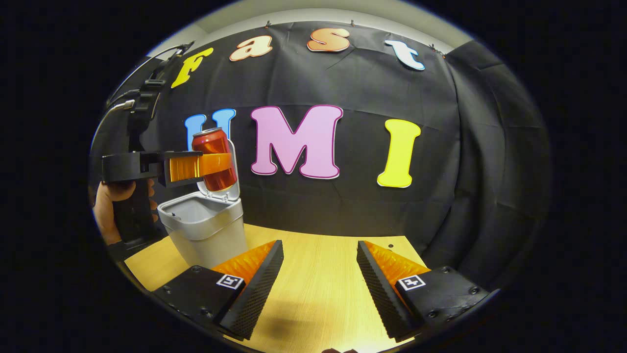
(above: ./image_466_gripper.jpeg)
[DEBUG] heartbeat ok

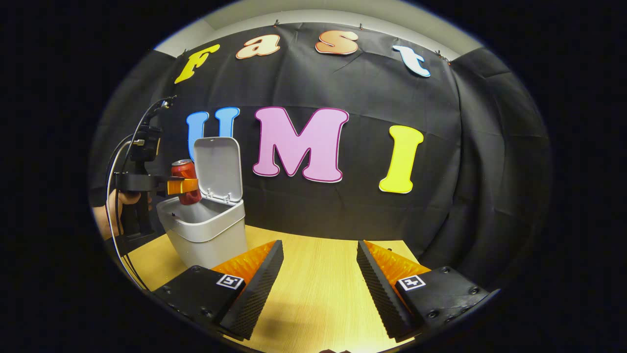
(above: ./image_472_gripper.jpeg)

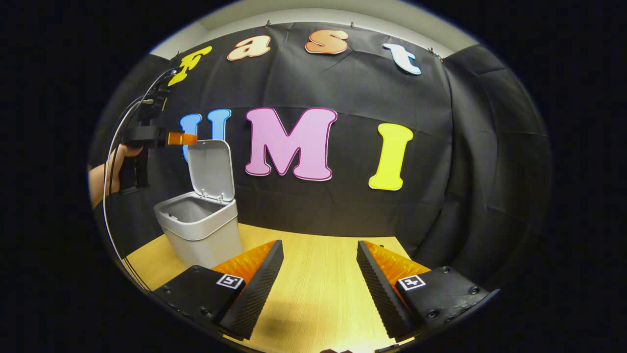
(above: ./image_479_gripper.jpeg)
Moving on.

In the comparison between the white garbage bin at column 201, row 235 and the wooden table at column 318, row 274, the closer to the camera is the white garbage bin.
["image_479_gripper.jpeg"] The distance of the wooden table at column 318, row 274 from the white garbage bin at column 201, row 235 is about 385 millimeters.
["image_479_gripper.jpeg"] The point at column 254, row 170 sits 563 millimeters from the camera.
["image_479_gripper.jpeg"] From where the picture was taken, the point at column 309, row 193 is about 593 millimeters away.
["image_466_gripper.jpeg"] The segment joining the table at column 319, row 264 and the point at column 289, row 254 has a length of 123 millimeters.
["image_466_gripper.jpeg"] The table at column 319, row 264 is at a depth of 476 millimeters.
